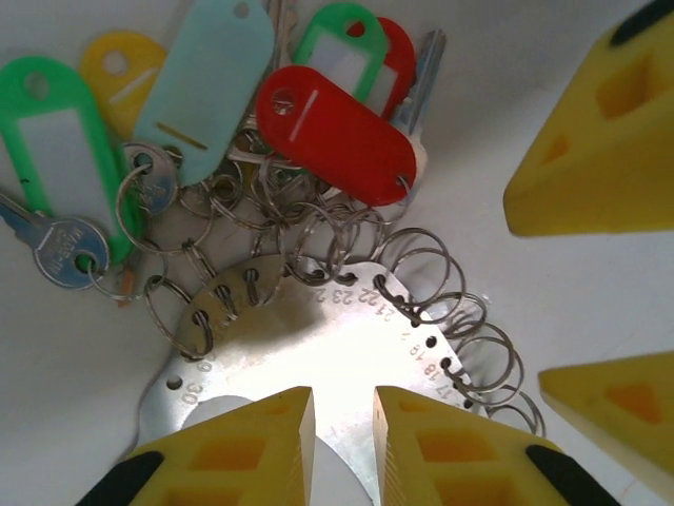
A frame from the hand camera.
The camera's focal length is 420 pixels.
Is the gripper located right or left of the green tag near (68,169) in the camera view? right
Could you check if the red key near (310,120) is to the left or right of the green tag in this image? right
So, are my fingers currently left of the silver key near (61,242)? No
On screen, is the silver key near (61,242) positioned down or up compared with the red key near (310,120)? down
